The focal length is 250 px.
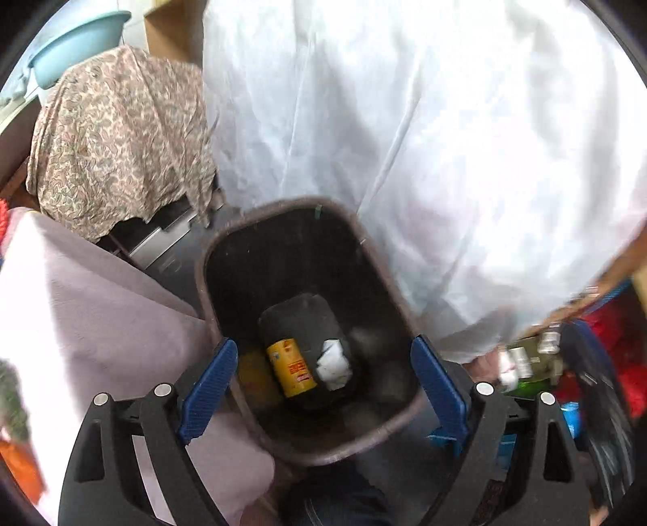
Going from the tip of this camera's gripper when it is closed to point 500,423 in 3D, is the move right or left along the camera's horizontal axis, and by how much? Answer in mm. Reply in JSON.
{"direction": "right", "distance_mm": 53}

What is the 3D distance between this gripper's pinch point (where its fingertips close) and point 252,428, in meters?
0.148

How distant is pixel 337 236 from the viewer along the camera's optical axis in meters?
0.367

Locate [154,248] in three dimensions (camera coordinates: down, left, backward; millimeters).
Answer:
(-90, 671, -812)

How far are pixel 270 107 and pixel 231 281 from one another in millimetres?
285

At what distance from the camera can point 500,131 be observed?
159mm

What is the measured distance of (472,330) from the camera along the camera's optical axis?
305 mm

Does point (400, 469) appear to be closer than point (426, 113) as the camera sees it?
No

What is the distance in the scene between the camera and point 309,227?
368mm

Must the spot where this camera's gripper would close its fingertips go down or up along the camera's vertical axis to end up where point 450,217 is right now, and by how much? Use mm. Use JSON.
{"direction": "up", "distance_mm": 93}

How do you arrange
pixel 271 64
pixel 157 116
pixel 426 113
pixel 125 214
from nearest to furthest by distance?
pixel 426 113 → pixel 271 64 → pixel 157 116 → pixel 125 214

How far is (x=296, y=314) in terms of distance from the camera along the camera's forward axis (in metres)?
0.558

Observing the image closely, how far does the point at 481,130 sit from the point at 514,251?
126mm

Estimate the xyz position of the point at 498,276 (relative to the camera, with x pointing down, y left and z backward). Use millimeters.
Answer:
(5, -196, -231)

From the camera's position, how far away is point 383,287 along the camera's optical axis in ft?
0.994

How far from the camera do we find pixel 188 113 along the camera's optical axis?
0.538 metres

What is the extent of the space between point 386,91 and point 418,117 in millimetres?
46

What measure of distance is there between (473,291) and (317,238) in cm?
24.3

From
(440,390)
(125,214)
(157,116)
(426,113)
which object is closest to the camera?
(440,390)

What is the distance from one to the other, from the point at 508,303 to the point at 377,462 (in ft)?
2.214

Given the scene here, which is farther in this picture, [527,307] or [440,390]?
[527,307]

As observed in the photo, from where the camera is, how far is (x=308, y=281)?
0.530m

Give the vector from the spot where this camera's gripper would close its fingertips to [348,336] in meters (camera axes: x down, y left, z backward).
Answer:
(0.100, -0.050, -0.372)

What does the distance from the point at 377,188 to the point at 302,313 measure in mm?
350

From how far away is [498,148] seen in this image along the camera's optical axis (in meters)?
0.169

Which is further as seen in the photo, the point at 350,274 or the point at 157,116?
the point at 157,116

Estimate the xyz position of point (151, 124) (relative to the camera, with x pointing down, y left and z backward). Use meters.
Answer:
(-0.396, 0.464, -0.459)
